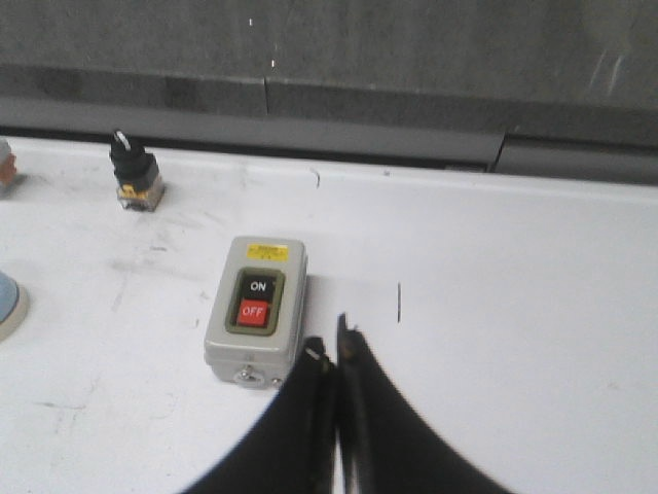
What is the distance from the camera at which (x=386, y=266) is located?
42.6 centimetres

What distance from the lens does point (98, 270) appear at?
417 mm

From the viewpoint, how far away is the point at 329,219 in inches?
18.13

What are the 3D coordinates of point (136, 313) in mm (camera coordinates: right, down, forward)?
(-145, 60, 390)

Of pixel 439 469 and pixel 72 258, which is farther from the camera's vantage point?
pixel 72 258

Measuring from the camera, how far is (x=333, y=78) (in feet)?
1.462

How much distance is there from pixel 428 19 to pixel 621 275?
310 millimetres

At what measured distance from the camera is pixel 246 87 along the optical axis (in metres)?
0.448

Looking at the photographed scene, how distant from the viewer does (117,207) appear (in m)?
0.464

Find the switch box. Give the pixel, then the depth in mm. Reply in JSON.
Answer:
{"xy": [255, 310], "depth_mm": 332}

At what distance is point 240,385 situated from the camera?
0.353 meters

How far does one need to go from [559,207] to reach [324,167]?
0.226 meters

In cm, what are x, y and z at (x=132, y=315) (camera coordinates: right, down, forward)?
(-14.8, 6.1, 38.9)

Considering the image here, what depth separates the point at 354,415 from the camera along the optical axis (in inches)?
3.08

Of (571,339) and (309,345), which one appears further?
(571,339)

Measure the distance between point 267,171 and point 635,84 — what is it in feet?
1.120

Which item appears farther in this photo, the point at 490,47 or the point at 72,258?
the point at 490,47

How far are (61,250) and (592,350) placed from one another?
428 mm
